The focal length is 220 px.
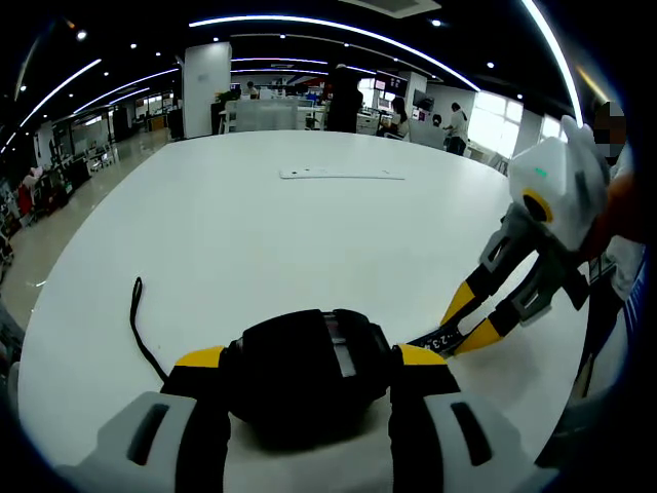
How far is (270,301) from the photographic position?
0.610 ft

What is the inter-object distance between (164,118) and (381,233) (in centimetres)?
606.6

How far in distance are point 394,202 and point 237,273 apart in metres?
0.294

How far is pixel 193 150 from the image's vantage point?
22.52 inches

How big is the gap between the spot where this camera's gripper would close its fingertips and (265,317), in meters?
0.075

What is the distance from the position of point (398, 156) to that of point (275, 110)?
106.5cm

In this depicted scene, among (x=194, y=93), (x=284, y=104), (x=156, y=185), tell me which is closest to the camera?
(x=156, y=185)

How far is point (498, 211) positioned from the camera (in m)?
0.464

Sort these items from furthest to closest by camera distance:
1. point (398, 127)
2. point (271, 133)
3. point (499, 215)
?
point (398, 127) → point (271, 133) → point (499, 215)

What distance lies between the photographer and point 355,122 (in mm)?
2514

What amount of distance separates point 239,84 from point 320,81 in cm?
226.4

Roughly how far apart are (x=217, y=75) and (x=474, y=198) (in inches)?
217.83

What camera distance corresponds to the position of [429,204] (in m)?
0.388

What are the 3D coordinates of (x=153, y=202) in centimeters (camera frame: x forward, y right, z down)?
(30.1, -29.9, -8.4)

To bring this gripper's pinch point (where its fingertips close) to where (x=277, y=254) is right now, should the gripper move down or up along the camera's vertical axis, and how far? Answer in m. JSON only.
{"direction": "up", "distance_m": 0.053}

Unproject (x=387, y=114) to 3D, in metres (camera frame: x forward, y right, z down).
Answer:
(2.775, 1.058, -2.088)

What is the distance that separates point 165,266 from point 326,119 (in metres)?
2.924

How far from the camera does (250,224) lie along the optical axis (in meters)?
0.272

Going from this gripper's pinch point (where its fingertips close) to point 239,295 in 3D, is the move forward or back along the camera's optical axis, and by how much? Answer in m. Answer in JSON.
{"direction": "forward", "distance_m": 0.071}

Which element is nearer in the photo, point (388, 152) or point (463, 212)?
point (463, 212)

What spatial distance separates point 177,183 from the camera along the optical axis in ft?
1.193

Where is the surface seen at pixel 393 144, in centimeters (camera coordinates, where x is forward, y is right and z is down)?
(87.1, 34.1, -48.2)

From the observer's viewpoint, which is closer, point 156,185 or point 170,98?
point 156,185

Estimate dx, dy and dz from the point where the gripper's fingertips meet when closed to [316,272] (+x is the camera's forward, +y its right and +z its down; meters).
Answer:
(0.104, -0.006, -0.035)

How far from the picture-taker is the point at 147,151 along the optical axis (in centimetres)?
309.7

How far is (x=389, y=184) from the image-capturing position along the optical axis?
44.2 centimetres

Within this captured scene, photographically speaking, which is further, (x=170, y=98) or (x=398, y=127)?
(x=170, y=98)
